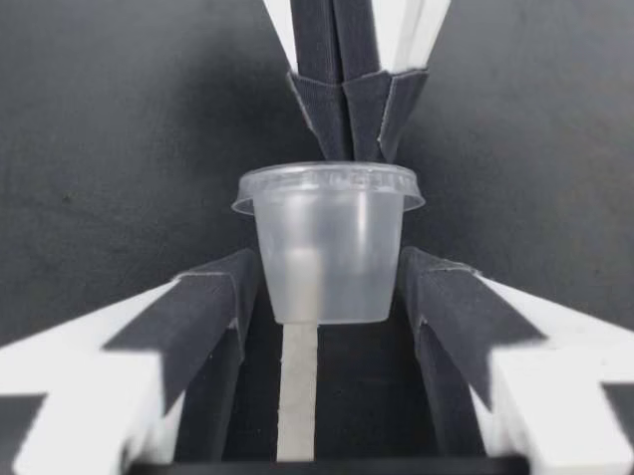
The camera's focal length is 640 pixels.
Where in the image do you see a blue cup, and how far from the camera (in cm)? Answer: I can't find the blue cup in this picture.
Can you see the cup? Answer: yes
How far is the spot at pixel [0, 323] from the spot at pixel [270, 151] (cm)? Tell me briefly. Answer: Roughly 8.1 cm.
